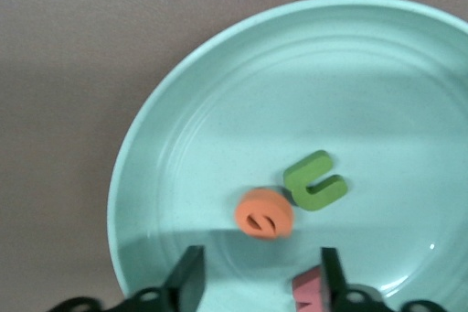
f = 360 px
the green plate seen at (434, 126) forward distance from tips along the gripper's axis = 0.3 in
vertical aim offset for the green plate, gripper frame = 2.5 in up
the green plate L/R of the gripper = right
